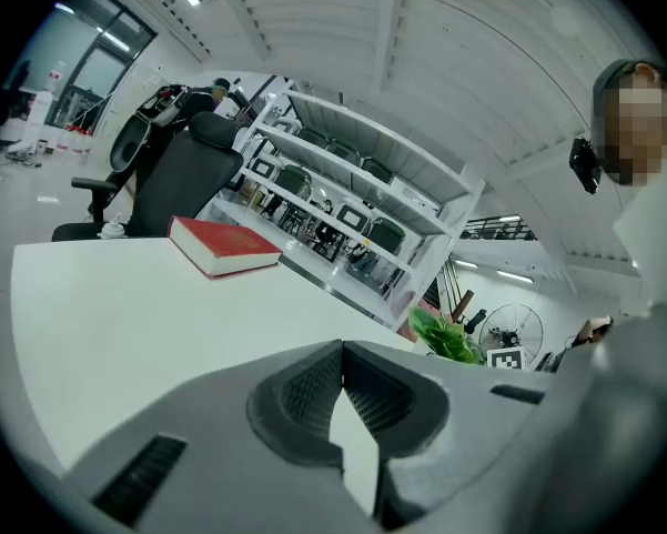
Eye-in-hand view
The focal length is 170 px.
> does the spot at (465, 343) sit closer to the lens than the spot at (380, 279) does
yep
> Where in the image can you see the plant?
(447, 336)
